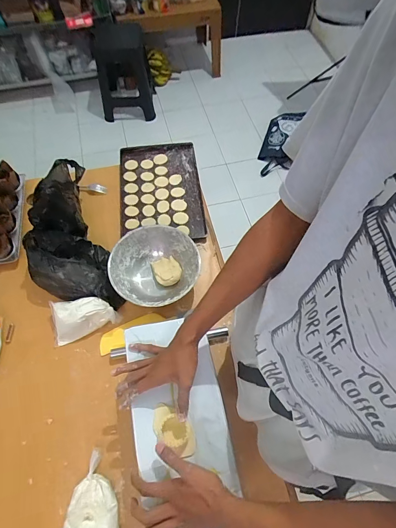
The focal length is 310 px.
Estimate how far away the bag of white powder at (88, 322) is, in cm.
73.2
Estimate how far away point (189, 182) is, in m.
0.93
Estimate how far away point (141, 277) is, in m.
0.74
